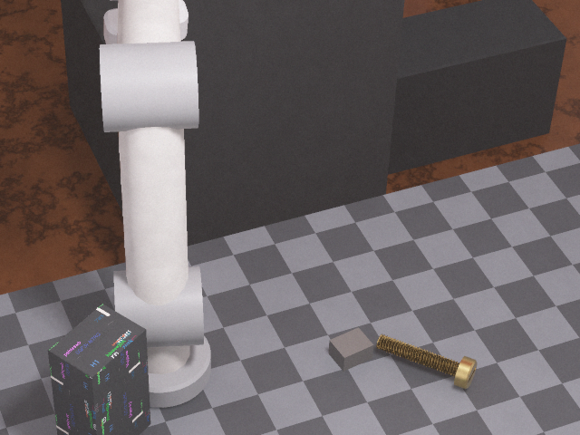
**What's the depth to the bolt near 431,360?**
1.88 m

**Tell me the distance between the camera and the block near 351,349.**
1.89 m

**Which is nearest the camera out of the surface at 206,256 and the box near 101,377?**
the box near 101,377

